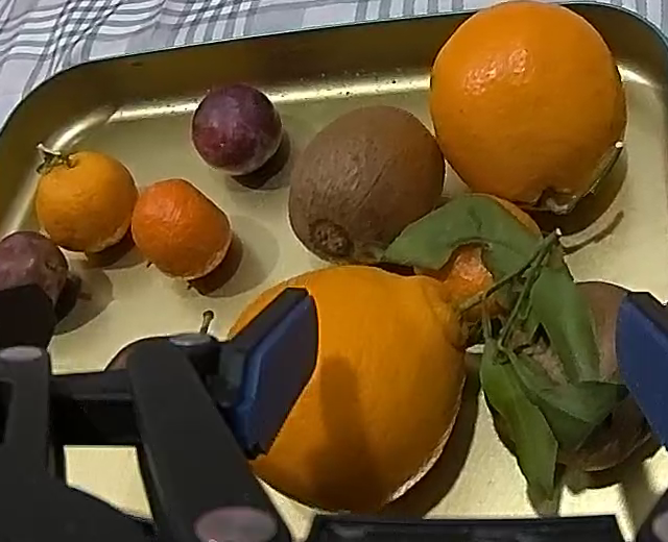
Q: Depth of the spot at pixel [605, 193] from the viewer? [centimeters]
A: Looks like 26.4 cm.
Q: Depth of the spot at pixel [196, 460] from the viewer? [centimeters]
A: Looks like 7.3 cm.
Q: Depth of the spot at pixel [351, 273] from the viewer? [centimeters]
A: Looks like 22.0 cm.
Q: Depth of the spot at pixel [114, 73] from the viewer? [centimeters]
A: Looks like 36.6 cm.
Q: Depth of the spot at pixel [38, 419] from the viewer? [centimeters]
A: Looks like 7.9 cm.
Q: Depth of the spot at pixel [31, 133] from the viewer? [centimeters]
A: Looks like 36.9 cm.
